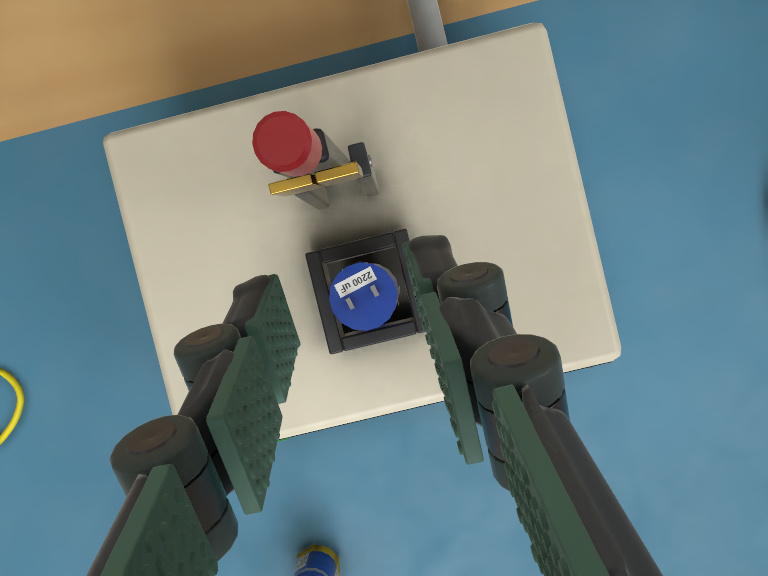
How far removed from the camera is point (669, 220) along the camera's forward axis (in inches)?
14.76

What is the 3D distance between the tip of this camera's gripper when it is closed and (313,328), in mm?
108

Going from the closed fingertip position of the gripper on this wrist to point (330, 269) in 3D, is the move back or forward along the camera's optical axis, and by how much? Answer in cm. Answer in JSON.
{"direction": "forward", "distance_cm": 10.4}

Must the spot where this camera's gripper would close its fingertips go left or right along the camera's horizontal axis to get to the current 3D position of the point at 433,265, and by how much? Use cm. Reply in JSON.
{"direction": "right", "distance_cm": 2.2}

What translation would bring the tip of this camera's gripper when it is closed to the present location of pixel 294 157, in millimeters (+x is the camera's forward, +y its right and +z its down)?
(-44, -9, -36)

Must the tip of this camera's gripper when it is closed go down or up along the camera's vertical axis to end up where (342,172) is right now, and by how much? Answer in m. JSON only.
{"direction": "up", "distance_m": 0.040}

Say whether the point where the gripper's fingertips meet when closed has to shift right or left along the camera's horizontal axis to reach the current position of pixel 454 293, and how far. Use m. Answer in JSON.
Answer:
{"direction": "right", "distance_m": 0.025}

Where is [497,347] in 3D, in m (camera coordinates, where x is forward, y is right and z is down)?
(0.114, 0.020, 0.011)

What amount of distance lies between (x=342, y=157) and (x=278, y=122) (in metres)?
0.067

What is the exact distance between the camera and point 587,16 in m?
0.372

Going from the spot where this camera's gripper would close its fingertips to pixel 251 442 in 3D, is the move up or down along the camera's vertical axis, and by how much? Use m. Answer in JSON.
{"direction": "down", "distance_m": 0.022}

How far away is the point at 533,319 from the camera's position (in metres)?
0.271

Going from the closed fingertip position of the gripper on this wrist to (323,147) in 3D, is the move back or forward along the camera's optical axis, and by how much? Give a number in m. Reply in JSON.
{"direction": "back", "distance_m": 0.024}

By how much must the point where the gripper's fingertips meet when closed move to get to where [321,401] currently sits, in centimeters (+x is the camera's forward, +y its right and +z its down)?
(10.6, -1.8, 4.0)

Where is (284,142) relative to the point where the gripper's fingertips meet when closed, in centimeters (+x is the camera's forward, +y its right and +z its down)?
(-4.4, -1.1, -3.9)

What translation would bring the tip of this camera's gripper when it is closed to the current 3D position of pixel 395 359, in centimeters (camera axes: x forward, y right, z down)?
(10.4, 1.4, 2.1)

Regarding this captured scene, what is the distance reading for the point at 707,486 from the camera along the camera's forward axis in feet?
1.246

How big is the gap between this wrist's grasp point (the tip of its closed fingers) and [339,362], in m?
0.108
